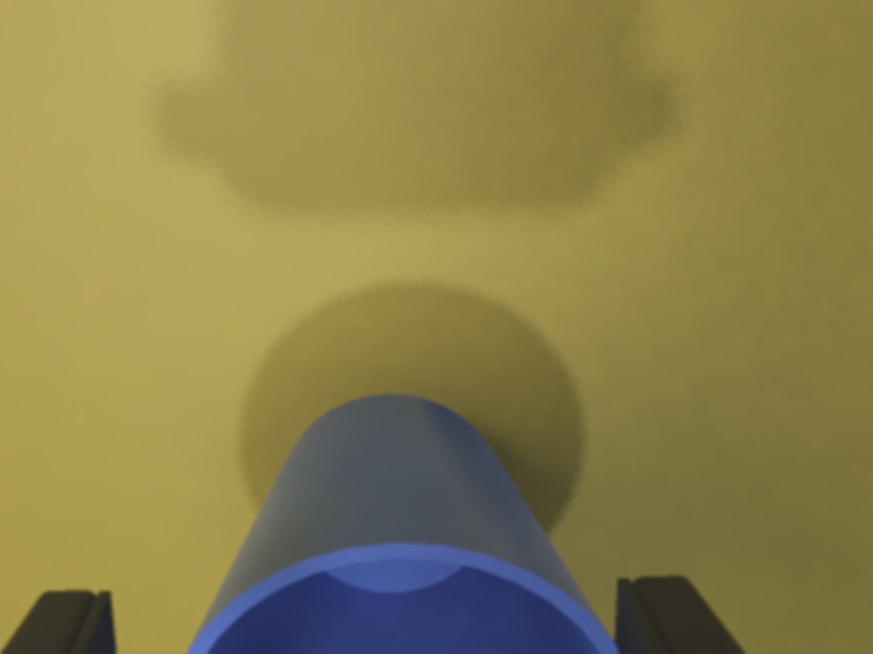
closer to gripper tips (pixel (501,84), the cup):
cup
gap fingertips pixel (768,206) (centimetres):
18.6
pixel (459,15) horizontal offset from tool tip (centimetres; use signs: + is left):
-2.5
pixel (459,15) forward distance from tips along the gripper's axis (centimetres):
15.0
